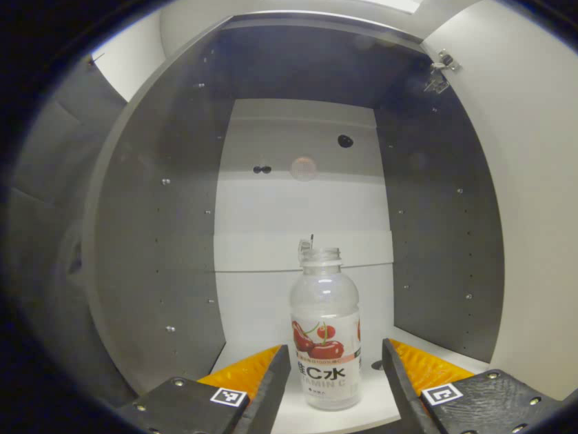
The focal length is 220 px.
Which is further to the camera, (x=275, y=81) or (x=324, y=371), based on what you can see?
(x=275, y=81)

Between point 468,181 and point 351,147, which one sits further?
point 351,147

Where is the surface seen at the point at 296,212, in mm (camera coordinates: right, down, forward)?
(14, -9, 428)

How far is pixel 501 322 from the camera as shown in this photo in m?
0.127

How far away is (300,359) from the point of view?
0.168 m

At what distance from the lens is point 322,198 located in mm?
440

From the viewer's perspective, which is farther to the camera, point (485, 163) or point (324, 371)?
point (485, 163)

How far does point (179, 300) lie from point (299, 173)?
0.346m

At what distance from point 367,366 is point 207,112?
0.516 m

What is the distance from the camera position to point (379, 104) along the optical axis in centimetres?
45.9

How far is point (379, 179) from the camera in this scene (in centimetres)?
46.4

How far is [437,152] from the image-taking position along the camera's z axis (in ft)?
0.905

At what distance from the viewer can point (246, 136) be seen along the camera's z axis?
0.459m

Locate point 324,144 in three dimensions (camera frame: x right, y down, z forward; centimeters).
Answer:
(7.6, -18.8, 47.2)

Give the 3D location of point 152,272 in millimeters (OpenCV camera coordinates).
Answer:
(-129, 54, 170)

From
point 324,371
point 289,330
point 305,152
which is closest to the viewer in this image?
point 324,371

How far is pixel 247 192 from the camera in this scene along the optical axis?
42.9 centimetres

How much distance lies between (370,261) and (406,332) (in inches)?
7.67

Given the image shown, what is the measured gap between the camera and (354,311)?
17.0 centimetres

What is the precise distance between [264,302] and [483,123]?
18.71 inches

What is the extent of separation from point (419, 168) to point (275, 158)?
0.287 metres

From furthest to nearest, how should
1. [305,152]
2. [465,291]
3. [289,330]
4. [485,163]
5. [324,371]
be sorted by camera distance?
[305,152] → [289,330] → [465,291] → [485,163] → [324,371]

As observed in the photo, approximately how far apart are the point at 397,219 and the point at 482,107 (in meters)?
0.301
